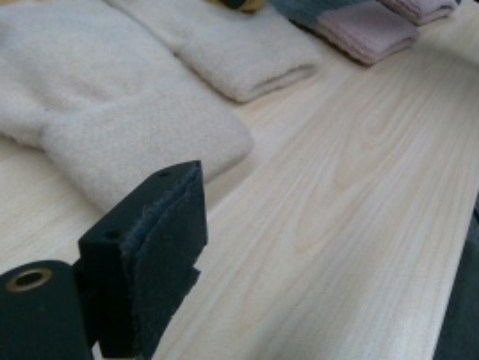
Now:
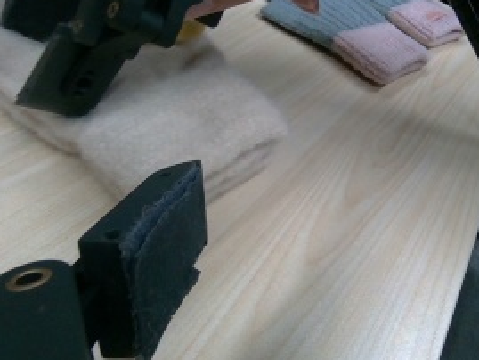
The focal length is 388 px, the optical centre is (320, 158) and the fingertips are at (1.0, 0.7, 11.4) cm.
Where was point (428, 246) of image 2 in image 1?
[422, 228]
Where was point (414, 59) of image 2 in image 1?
[402, 37]
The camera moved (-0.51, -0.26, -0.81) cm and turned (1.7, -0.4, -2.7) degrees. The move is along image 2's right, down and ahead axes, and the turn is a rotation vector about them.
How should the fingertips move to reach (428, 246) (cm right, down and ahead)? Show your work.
In image 1: (422, 228)
Lens distortion: small
With the camera's turn undone = (422, 228) rotated by (-1.7, 0.4, 2.7) degrees = (422, 245)
Parallax in x = 422 − 428 = -6 px, too small to triangulate
Depth by eye ≈ 20.0 cm
Right of the camera = (x − centre x) × depth ÷ focal length = (428 − 320) × 20.0 ÷ 388 = 5.6 cm
Down from the camera = (y − centre y) × depth ÷ focal length = (246 − 158) × 20.0 ÷ 388 = 4.5 cm
From the fingertips = (right, down, depth) − fingertips = (5.6, 4.5, 20.0) − (1.0, 0.7, 11.4) = (4.6, 3.8, 8.6) cm
Between the fingers? no
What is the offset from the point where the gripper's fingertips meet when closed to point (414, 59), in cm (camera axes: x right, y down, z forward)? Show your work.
In image 1: (402, 37)
Lens distortion: small
With the camera's turn undone = (402, 37) rotated by (-1.7, 0.4, 2.7) degrees = (409, 53)
Parallax in y = 53 − 59 = -6 px, too small to triangulate
Depth by eye ≈ 30.3 cm
Right of the camera = (x − centre x) × depth ÷ focal length = (414 − 320) × 30.3 ÷ 388 = 7.3 cm
Down from the camera = (y − centre y) × depth ÷ focal length = (59 − 158) × 30.3 ÷ 388 = -7.7 cm
From the fingertips = (right, down, depth) − fingertips = (7.3, -7.7, 30.3) − (1.0, 0.7, 11.4) = (6.3, -8.4, 18.9) cm
Between the fingers? no
